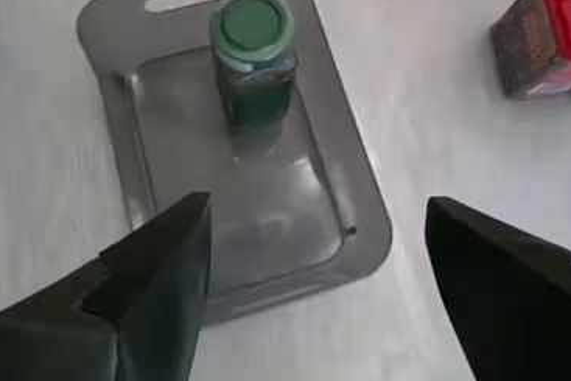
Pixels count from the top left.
If the red-topped paprika tin at (x=560, y=33) were pushed directly toward the centre of the photo, which way would it move in the image, left or right? Answer in JSON.
Answer: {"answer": "left"}
Between saying the red-topped paprika tin at (x=560, y=33) is on the photo's right and saying it is on the photo's left, which is accurate, the second or the first? Answer in JSON.
Answer: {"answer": "the first"}
